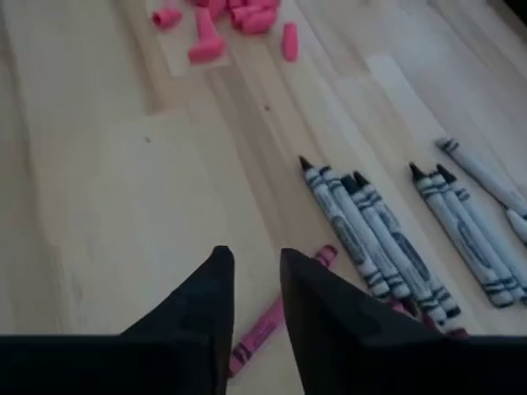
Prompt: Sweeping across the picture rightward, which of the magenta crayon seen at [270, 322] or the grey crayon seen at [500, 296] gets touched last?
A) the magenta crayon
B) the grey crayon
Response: B

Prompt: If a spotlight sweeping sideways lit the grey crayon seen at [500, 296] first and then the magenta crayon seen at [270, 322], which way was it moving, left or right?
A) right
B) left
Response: B

